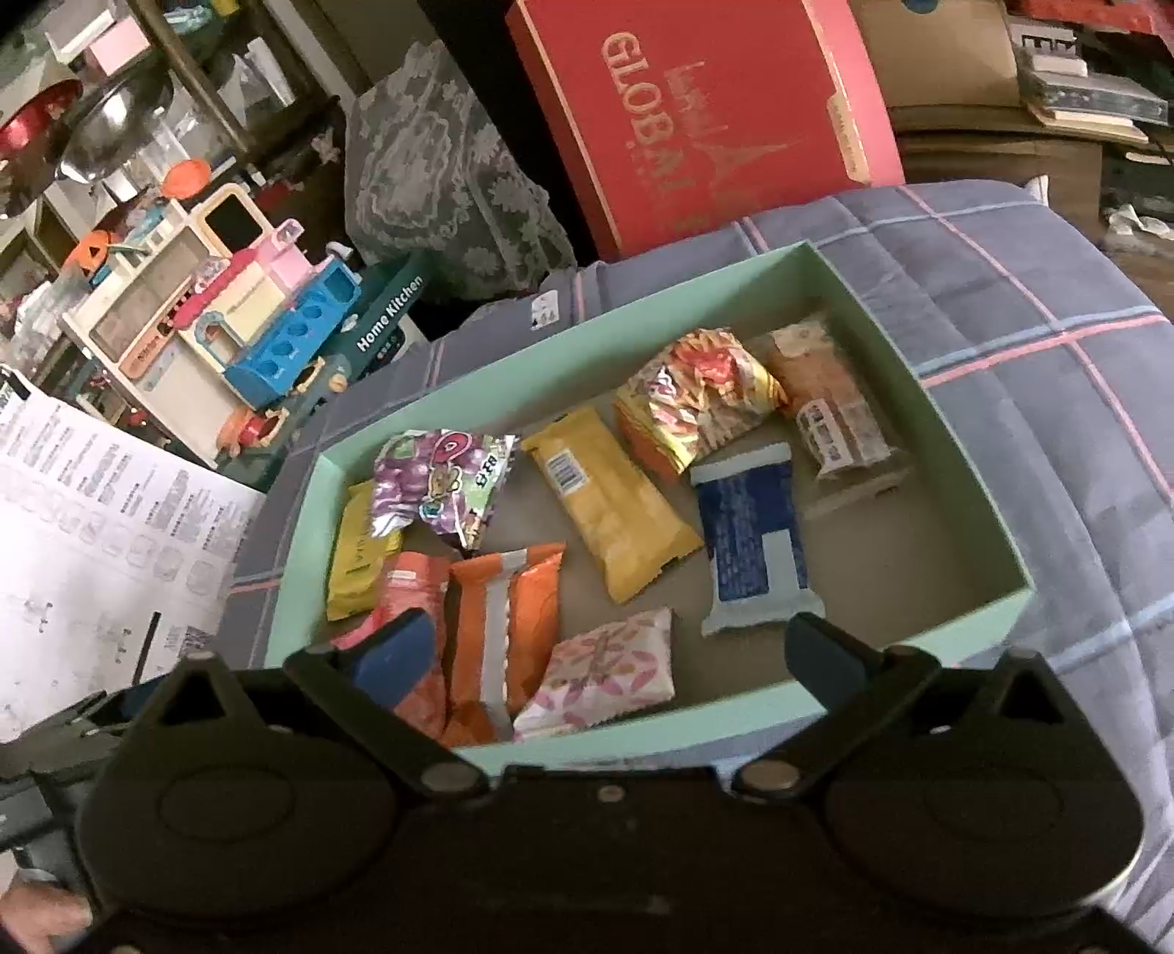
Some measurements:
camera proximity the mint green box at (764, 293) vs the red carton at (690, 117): the mint green box
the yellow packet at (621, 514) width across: 1.8 in
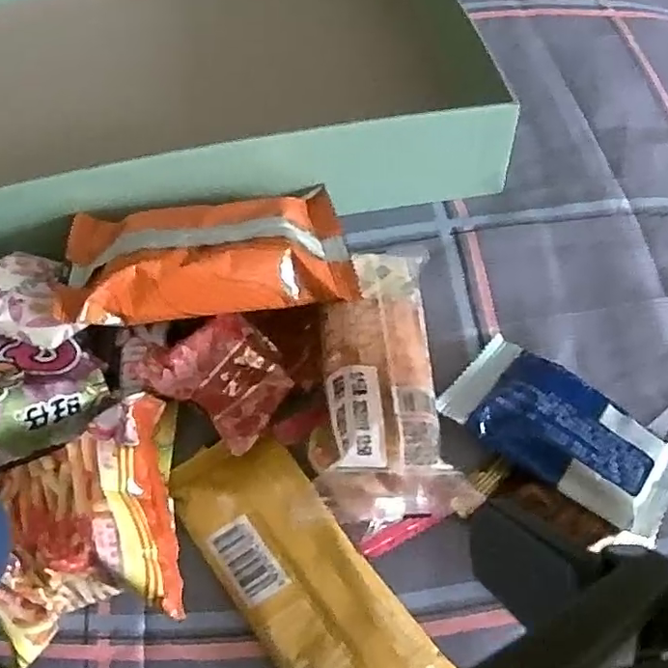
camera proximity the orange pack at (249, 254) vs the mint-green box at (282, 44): the orange pack
